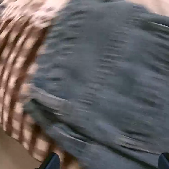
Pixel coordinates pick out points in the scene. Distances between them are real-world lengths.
[INFO] Distance (point column 153, row 110, point column 161, row 102): 1.2 cm.
[INFO] camera-to-point column 147, row 140 distance: 12.8 cm.
[INFO] depth to point column 164, row 107: 13.0 cm.
[INFO] point column 162, row 164 range from camera: 8.4 cm.
[INFO] sensor-to-point column 153, row 110 distance: 13.3 cm.
[INFO] farthest of point column 3, row 156 and point column 157, row 121: Point column 3, row 156.
[INFO] point column 161, row 102 depth (from camera): 13.2 cm.
